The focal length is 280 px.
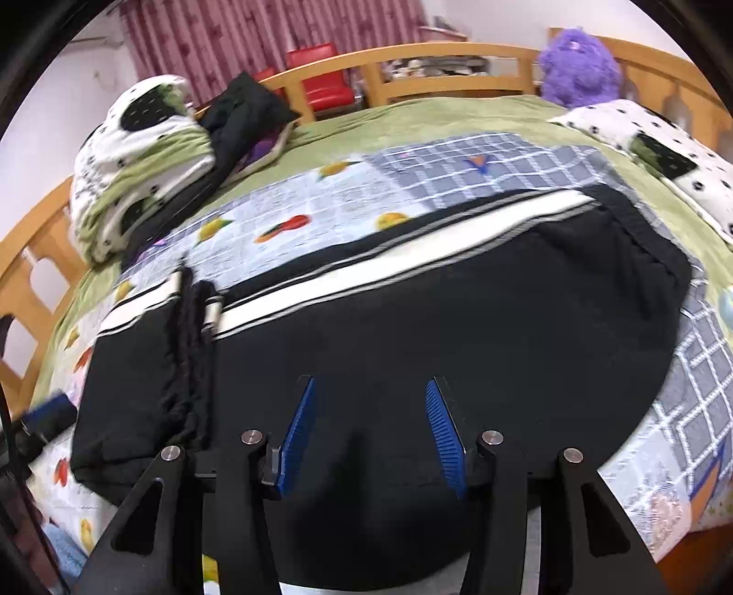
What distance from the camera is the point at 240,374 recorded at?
202 mm

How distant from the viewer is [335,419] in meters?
0.17

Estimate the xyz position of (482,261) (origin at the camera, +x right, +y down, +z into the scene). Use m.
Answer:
(0.090, -0.041, 0.217)

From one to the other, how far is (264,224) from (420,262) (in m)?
0.27

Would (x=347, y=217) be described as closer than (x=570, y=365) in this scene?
No

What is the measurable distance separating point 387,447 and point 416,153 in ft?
1.62

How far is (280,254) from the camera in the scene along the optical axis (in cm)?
32.7

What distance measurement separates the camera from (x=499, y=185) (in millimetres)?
323

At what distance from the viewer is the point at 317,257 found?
0.910 ft

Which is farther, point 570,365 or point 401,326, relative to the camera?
point 401,326

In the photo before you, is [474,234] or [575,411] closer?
[575,411]

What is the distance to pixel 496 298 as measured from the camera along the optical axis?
0.19m

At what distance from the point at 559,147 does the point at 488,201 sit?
248 mm

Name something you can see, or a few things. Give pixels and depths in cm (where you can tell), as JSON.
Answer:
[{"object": "purple plush", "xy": [580, 69]}, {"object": "pants", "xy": [412, 321], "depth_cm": 20.4}, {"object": "printed bedsheet", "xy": [321, 192], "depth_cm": 40.7}]

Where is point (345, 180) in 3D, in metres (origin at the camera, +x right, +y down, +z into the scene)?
(-0.044, -0.212, 0.418)

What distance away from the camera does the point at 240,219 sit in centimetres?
42.2

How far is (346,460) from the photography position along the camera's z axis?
0.491 feet

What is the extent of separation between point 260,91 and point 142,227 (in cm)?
48.4
